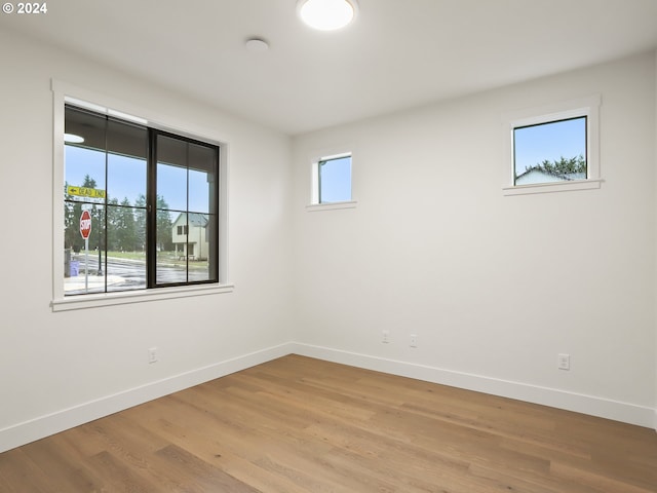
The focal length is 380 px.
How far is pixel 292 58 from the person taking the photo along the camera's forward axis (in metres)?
2.94

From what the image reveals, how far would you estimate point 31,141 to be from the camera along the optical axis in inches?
104

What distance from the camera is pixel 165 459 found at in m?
2.38

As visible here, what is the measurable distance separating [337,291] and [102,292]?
2407 mm

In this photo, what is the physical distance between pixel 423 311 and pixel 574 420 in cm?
149

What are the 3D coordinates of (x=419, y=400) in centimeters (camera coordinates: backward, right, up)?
(-336, 80, -135)

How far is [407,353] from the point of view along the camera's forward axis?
4.00 metres

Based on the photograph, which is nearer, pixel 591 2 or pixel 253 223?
pixel 591 2

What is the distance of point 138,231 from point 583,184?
3788 mm

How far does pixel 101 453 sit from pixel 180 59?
9.26 feet

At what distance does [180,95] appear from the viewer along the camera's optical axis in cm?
359

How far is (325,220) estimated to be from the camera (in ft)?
15.2

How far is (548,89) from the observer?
3.25 metres

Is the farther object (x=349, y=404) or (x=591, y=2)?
(x=349, y=404)

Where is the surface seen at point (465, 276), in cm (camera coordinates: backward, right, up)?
(-365, 131, -29)

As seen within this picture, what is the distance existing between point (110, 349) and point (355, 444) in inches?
80.8

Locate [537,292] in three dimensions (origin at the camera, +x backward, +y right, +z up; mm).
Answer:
(-3283, 1795, -392)

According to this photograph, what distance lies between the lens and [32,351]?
263cm

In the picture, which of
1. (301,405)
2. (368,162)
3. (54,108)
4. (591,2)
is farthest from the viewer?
(368,162)

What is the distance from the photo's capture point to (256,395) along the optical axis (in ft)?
11.3

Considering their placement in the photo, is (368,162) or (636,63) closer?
(636,63)

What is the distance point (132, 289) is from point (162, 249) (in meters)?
0.45

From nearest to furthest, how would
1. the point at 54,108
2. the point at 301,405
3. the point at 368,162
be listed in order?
the point at 54,108 → the point at 301,405 → the point at 368,162
